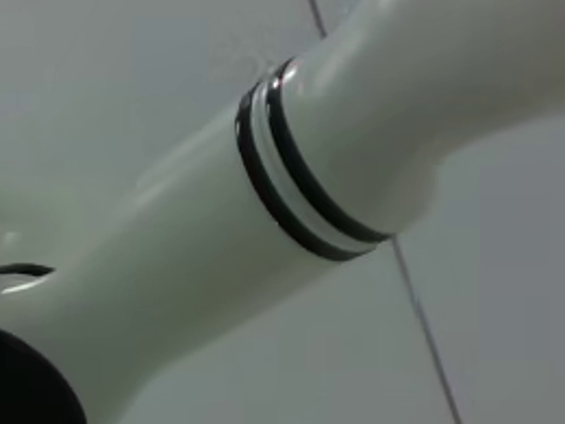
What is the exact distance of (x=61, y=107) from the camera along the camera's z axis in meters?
0.829

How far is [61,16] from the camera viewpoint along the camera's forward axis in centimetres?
83.2

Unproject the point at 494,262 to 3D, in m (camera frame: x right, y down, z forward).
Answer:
(0.128, 0.031, 0.820)

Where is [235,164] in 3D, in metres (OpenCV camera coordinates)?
(-0.016, -0.016, 0.449)

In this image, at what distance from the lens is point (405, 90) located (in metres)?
0.414

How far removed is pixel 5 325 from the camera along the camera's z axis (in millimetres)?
452

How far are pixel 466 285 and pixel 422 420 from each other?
0.087 m

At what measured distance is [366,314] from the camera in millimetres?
818

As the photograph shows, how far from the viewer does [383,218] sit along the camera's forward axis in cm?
44.2

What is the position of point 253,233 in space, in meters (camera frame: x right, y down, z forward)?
(-0.010, 0.007, 0.449)

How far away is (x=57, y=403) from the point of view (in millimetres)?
455

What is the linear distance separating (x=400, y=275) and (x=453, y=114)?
0.408 meters

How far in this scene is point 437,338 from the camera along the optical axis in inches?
32.22

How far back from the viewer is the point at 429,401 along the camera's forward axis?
0.814 m

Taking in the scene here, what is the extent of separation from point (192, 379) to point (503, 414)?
0.627 ft

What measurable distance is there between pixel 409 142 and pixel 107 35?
1.451 feet

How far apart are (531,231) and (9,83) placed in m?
0.336
